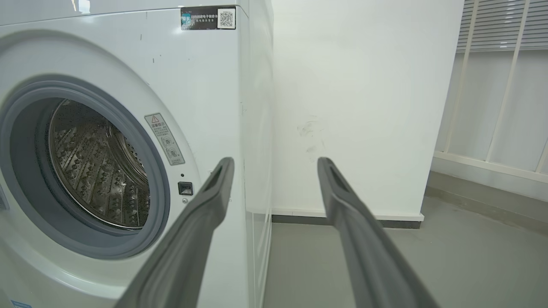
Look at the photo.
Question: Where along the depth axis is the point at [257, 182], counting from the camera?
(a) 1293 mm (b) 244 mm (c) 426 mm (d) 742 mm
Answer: c

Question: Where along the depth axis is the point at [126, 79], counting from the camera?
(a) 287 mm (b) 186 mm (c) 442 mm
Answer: a

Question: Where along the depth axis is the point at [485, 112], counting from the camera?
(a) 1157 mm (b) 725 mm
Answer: a

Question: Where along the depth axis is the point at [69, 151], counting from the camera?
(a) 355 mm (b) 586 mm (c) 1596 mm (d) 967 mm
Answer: b

